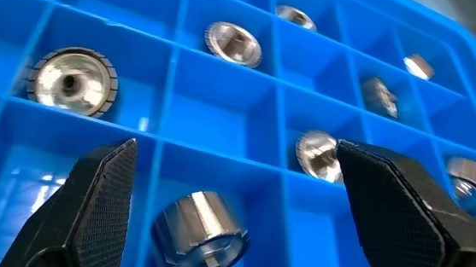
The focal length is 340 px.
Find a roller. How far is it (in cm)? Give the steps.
Position in the image: (198, 236)
Endpoints: (162, 263), (230, 212)
Span in pixels = sqrt((230 - 162)**2 + (263 - 212)**2) = 85 px
True span ~ 3.1 cm
Depth = focal length * true span / span in pixels = 340 * 3.1 / 85 = 12.4 cm
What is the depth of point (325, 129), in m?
0.195
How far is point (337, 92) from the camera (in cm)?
20.8
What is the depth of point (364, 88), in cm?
21.8
